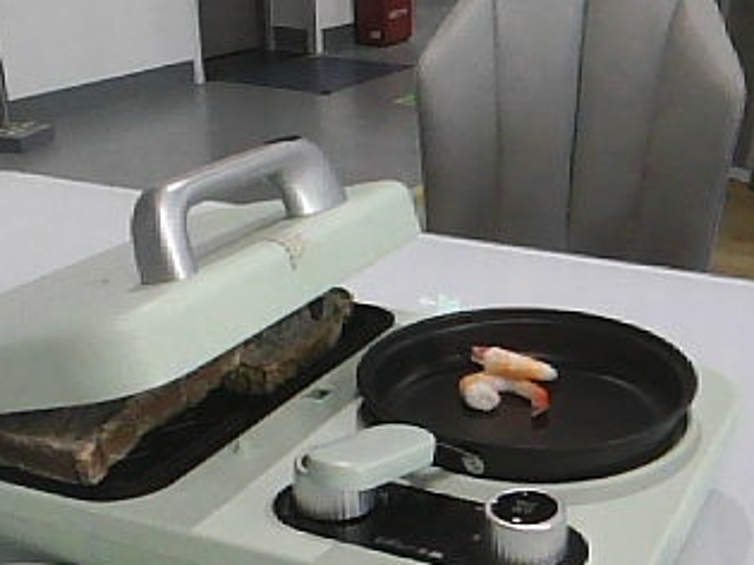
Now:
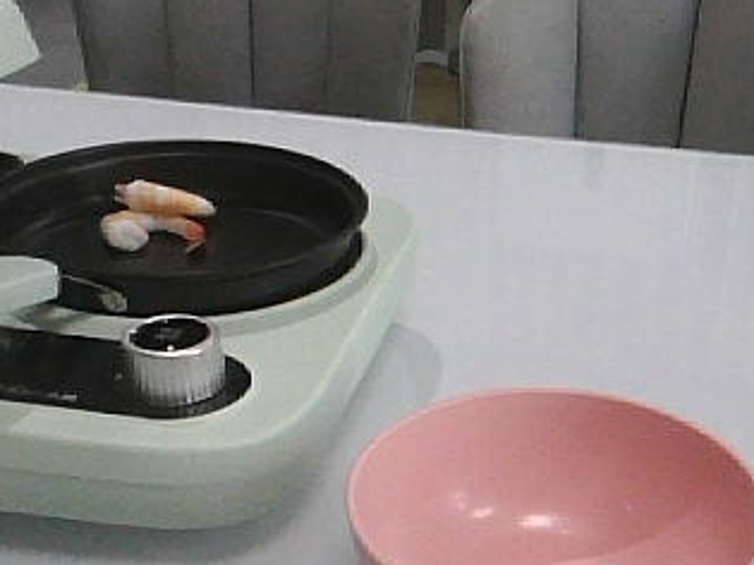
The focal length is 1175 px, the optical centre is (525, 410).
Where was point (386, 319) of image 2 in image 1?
[706, 490]
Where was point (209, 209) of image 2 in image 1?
[552, 375]
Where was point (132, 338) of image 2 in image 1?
[493, 508]
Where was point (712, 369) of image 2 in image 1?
out of view
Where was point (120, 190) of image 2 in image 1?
[478, 352]
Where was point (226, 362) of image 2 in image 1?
[568, 533]
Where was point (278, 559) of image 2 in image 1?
out of view
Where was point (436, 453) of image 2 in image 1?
out of view
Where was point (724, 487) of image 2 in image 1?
out of view
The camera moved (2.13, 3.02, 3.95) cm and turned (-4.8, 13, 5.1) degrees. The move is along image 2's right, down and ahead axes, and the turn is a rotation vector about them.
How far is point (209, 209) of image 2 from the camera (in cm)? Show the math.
Match in image 1: (552, 375)
Lens distortion: small
Without the rotation = (552, 375) rotated by (4.8, -13, -5.1) degrees = (274, 284)
Shift in y = 284 - 209 = 75 px
Pixels from centre = 284 - 410 = -126 px
Depth = (focal length * move down - pixels from centre * move ahead) / shift = (1175 * 3.02 - (-126) * 3.95) / 75 = (3548.5 - (-497.7)) / 75 = 4046.2 / 75 = 53.9 cm
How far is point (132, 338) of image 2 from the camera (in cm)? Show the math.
Match in image 1: (493, 508)
Lens distortion: small
Without the rotation = (493, 508) rotated by (4.8, -13, -5.1) degrees = (225, 425)
Shift in x = 225 - 132 = 93 px
Pixels from centre = 225 - 525 = -300 px
Depth = (focal length * move right - pixels from centre * move ahead) / shift = (1175 * 2.13 - (-300) * 3.95) / 93 = (2502.75 - (-1185)) / 93 = 3687.75 / 93 = 39.7 cm
